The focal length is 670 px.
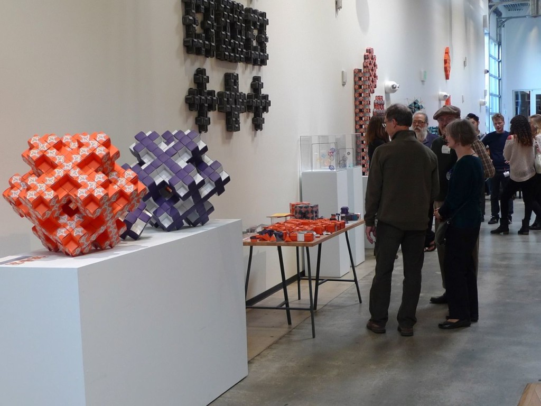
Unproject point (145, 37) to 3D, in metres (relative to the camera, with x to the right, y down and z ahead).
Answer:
(-0.77, -1.02, 4.11)

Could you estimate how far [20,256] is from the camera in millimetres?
2664

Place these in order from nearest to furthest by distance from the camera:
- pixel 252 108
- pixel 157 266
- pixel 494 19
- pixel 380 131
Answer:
1. pixel 157 266
2. pixel 252 108
3. pixel 380 131
4. pixel 494 19

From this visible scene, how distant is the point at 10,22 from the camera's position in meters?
3.12

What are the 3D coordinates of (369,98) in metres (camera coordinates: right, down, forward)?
(1.24, -1.31, 8.40)

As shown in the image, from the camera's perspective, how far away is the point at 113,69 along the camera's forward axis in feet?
12.6

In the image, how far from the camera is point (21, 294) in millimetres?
2412

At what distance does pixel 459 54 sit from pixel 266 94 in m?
11.1

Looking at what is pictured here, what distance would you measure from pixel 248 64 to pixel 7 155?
269 centimetres

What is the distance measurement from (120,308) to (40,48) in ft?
4.86

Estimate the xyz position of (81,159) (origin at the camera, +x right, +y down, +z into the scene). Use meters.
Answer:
(-0.75, -0.17, 2.66)

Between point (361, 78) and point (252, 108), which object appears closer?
point (252, 108)

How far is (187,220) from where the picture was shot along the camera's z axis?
338 centimetres

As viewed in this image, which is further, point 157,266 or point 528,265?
point 528,265

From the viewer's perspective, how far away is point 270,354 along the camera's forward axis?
4.16 m

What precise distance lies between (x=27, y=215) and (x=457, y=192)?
9.27 ft

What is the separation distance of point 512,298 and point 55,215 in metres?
4.02

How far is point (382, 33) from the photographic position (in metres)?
9.39

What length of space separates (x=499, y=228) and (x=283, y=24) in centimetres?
463

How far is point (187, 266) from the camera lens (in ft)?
10.2

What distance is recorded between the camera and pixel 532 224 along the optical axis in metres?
9.49

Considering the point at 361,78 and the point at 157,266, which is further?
the point at 361,78

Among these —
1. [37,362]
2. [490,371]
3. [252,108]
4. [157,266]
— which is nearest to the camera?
[37,362]
